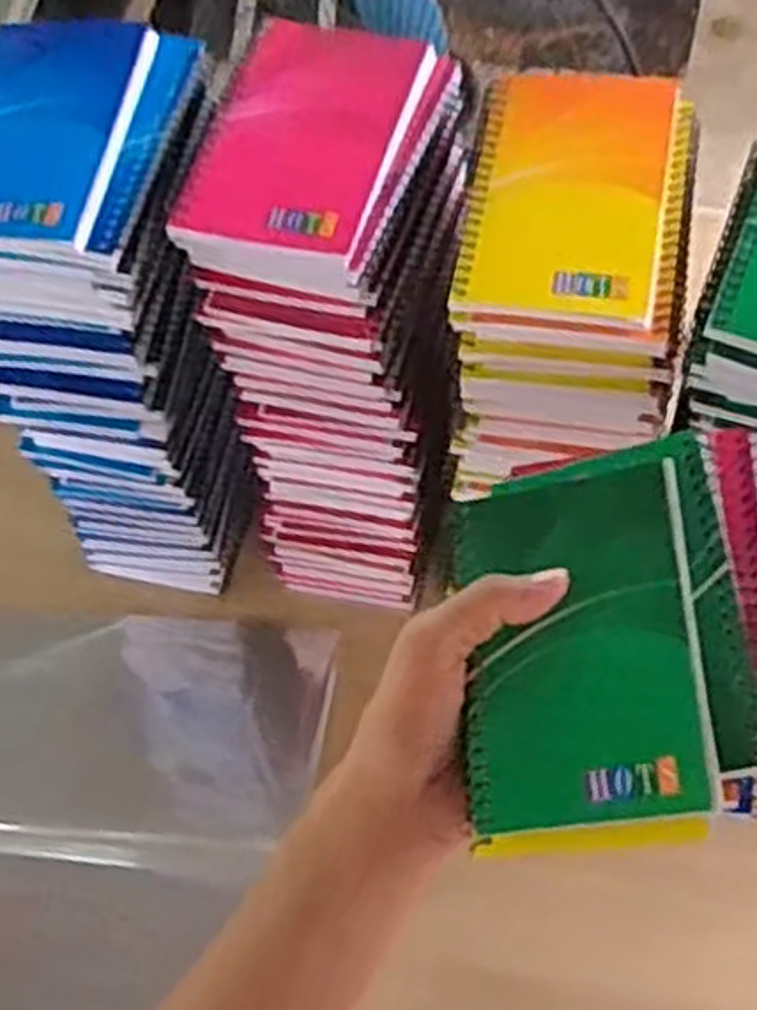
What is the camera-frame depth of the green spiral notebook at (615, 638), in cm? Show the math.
Opposite edges: (554, 470), (599, 839)
Actual span across the view ≈ 13.1 cm
Span in pixels = √((599 - 554)² + (839 - 470)²) = 372 px
Focal length ≈ 1150 px
Distance = focal length · actual span / span in pixels = 1150 · 13.1 / 372 = 40.5 cm
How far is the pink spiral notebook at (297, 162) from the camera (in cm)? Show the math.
Opposite edges: (375, 34), (253, 280)
Actual span across the view ≈ 11.8 cm
Span in pixels = √((375 - 253)² + (280 - 34)²) = 275 px
Distance = focal length · actual span / span in pixels = 1150 · 11.8 / 275 = 49.3 cm
